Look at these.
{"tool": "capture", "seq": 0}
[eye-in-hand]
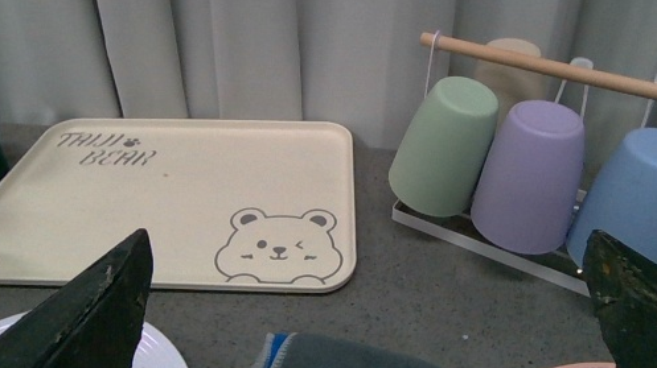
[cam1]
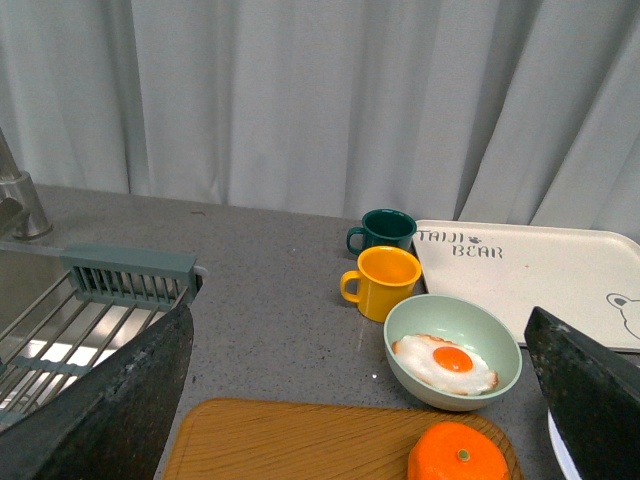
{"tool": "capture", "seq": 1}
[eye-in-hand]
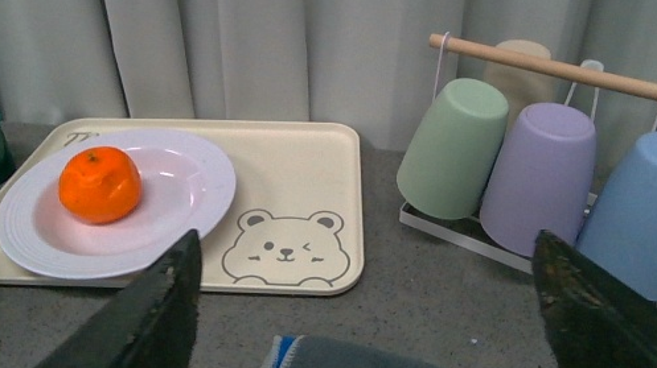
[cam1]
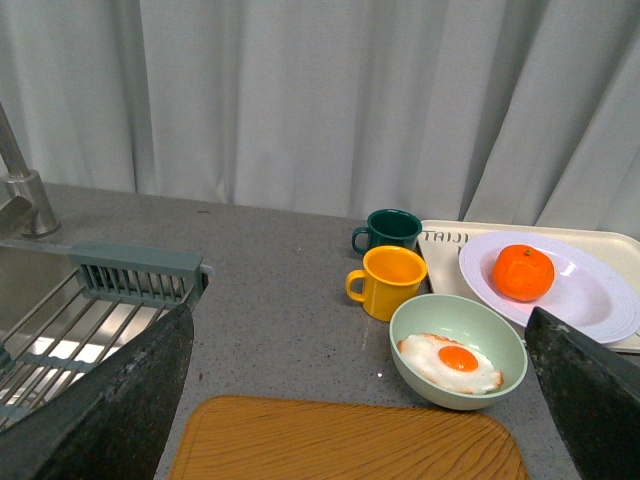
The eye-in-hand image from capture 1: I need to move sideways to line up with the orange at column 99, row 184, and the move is 21 cm to the left.
